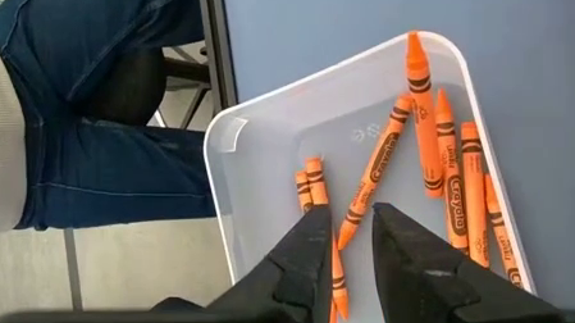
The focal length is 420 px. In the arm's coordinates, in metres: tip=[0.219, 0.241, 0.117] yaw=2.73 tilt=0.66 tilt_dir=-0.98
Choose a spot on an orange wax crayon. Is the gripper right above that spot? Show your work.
Orange wax crayon: pixel (418, 74)
Going straight down, the gripper lands at: (461, 186)
Error right in the image ≈ -0.004 m
Error up in the image ≈ 0.046 m
Image right, in the arm's axes = (cos(yaw), sin(yaw)) = (cos(2.73), sin(2.73)) = (-0.916, 0.400)
Image up, in the arm's axes = (-sin(yaw), cos(yaw)) = (-0.400, -0.916)
Move = error right × image right + error up × image up = -0.004 × (-0.916, 0.400) + 0.046 × (-0.400, -0.916) = (-0.015, -0.044) m
Target = tip + move = (0.219, 0.241) + (-0.015, -0.044) = (0.204, 0.197) m
Distance to move = √((-0.015)² + (-0.044)²) = 0.046 m
Lined up (within 0.02 m)? 0.046 ≥ 0.02, so no
